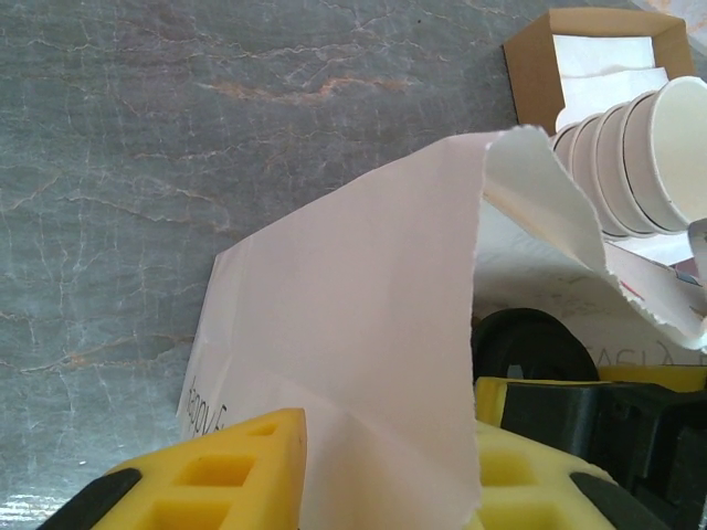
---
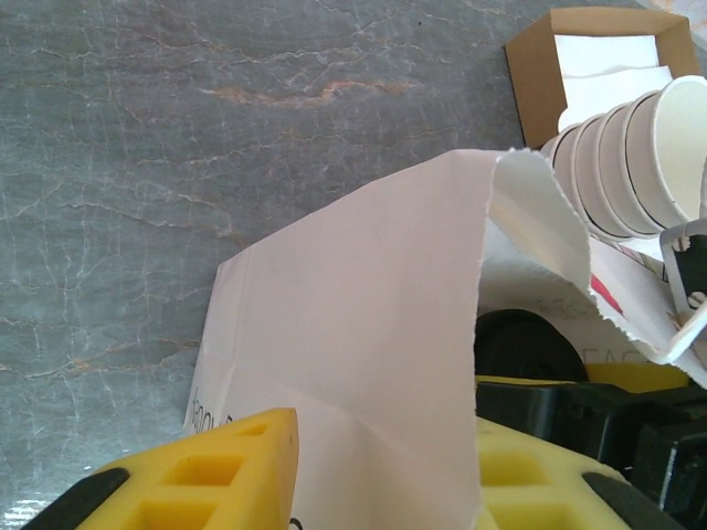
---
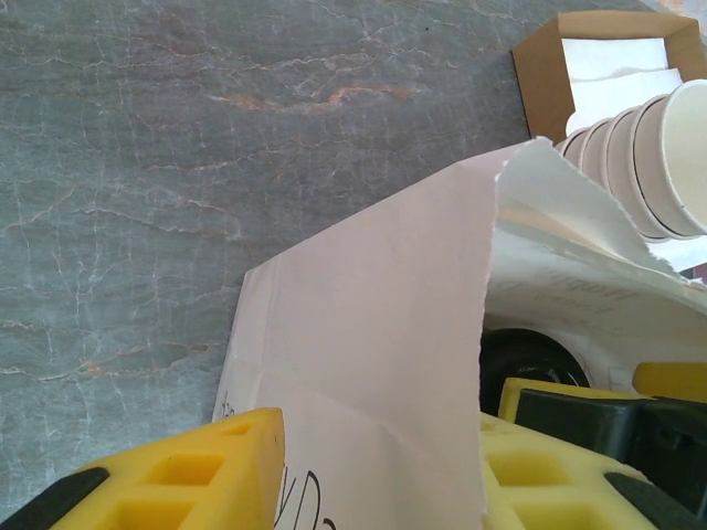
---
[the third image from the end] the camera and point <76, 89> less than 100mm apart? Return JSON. {"value": false}
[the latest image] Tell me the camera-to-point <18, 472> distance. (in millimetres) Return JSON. {"value_mm": 251}
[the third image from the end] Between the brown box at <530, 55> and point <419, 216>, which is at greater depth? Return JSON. {"value": "brown box at <530, 55>"}
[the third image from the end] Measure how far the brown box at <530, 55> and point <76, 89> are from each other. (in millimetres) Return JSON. {"value_mm": 376}
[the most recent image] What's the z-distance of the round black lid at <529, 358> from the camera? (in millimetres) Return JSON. {"value_mm": 221}
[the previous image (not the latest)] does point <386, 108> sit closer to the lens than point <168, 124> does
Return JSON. {"value": false}
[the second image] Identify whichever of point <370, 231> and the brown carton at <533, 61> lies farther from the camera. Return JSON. {"value": "brown carton at <533, 61>"}
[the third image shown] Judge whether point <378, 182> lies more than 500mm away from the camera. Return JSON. {"value": false}
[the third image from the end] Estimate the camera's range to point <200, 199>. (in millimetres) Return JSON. {"value_mm": 301}
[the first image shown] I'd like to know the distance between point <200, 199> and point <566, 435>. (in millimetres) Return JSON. {"value_mm": 257}
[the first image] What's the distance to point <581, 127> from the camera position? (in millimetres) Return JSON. {"value_mm": 278}
